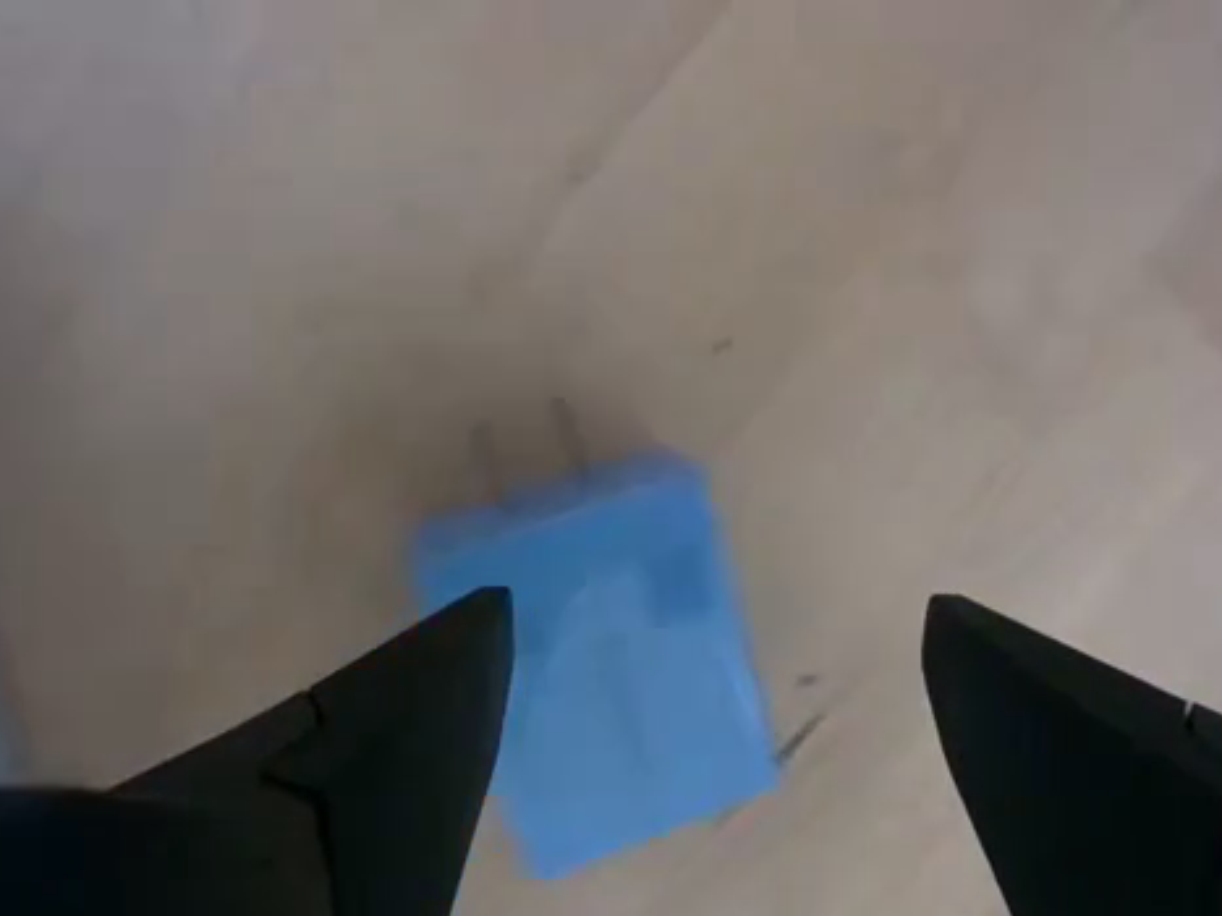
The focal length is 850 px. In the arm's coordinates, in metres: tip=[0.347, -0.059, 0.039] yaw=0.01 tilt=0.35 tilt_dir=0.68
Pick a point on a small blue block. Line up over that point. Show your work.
Small blue block: pixel (605, 652)
Going straight down, the gripper lands at: (672, 592)
Gap right in the image ≈ -0.010 m
Gap up in the image ≈ -0.009 m
Image right, in the arm's axes = (cos(yaw), sin(yaw)) = (cos(0.01), sin(0.01)) = (1.000, 0.010)
Image up, in the arm's axes = (-sin(yaw), cos(yaw)) = (-0.010, 1.000)
Move = gap right * image right + gap up * image up = -0.010 * (1.000, 0.010) + (-0.009) * (-0.010, 1.000) = (-0.010, -0.009) m
New position = tip + move = (0.347, -0.059) + (-0.010, -0.009) = (0.337, -0.068) m
Length of the move = sqrt((-0.010)^2 + (-0.009)^2) = 0.013 m
Already lined up (within 0.02 m)? 0.013 < 0.02, so yes
